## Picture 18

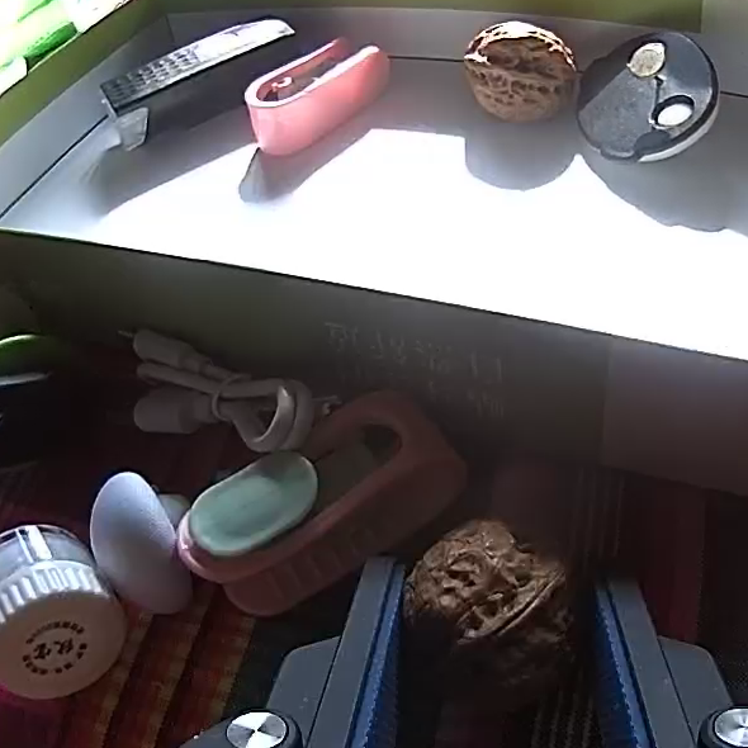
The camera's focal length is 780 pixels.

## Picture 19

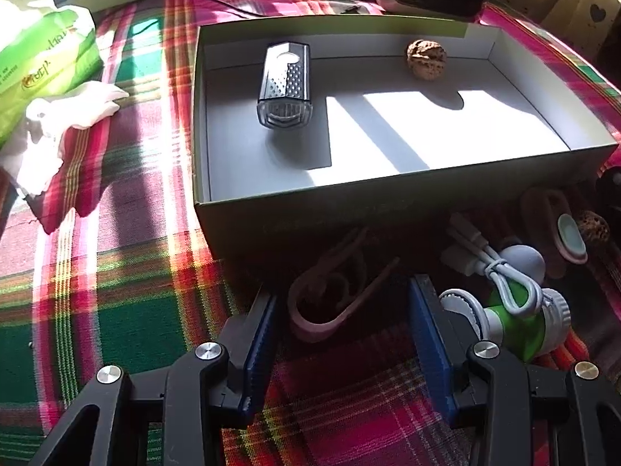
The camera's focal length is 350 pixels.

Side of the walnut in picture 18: right.
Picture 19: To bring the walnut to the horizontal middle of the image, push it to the left.
